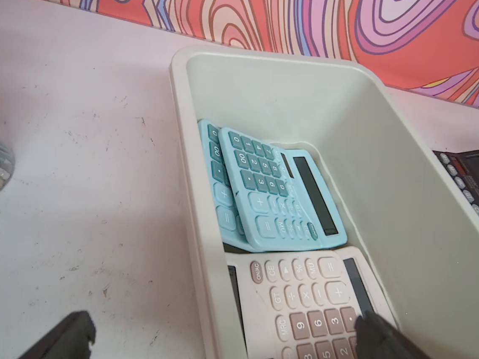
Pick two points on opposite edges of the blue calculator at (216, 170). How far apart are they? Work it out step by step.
Physical size ≈ 12.3 cm
Opposite edges: (202, 120), (239, 248)
Size in the image = sqrt((239 - 202)^2 + (248 - 120)^2) = 133 px
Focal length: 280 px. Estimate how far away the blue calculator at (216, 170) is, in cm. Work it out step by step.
Distance from the camera = focal length * physical size / size in the image = 280 * 12.3 / 133 = 25.9 cm
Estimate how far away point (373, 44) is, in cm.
56.3
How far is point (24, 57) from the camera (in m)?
0.378
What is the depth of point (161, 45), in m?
0.467
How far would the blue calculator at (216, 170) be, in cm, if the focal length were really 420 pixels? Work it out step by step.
Distance from the camera = focal length * physical size / size in the image = 420 * 12.3 / 133 = 38.8 cm
